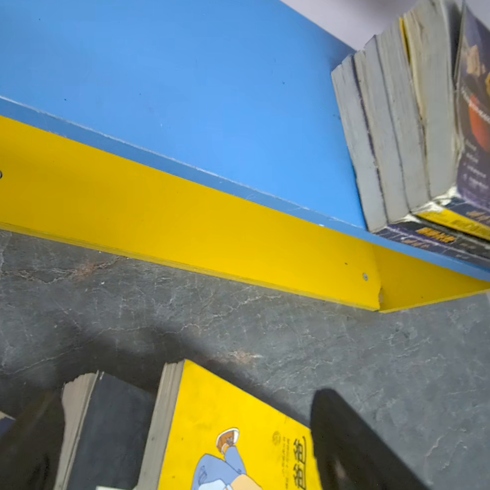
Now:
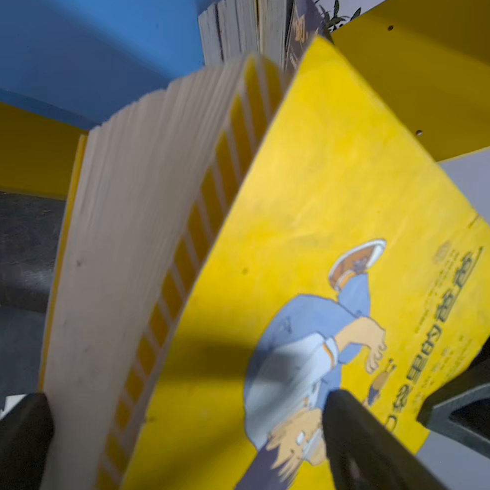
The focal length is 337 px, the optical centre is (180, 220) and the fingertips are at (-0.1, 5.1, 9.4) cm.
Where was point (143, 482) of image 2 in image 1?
out of view
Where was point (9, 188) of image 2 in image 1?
[132, 253]
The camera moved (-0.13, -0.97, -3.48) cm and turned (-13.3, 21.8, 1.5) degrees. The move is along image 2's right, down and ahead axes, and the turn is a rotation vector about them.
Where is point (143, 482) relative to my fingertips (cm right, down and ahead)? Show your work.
Match in image 1: out of view, so can't triangulate
Depth by eye ≈ 7.7 cm
Right of the camera ≈ -0.8 cm
Down from the camera ≈ 5.6 cm
From the fingertips = (right, down, depth) − fingertips = (-0.8, 5.6, 7.7) − (-0.1, 5.1, 9.4) = (-0.7, 0.5, -1.7) cm
Between the fingers? yes
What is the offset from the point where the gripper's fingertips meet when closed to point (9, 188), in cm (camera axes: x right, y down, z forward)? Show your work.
Match in image 1: (132, 253)
Lens distortion: small
Without the rotation = (132, 253) rotated by (13.3, -21.8, -1.5) degrees = (-15, 176)
Parallax in x = -15 − 9 = -24 px
Pixels from centre = -15 − 180 = -195 px
Depth = (focal length × move right − pixels from centre × move ahead) / parallax = (337 × (-0.13) − (-195) × (-3.48)) / (-24) = (-43.81 − 678.6) / (-24) = -722.41 / (-24) = 30.1 cm
Right of the camera ≈ -15.4 cm
Down from the camera ≈ -2.7 cm
From the fingertips = (right, down, depth) − fingertips = (-15.4, -2.7, 30.1) − (-0.1, 5.1, 9.4) = (-15.3, -7.8, 20.7) cm
Between the fingers? no
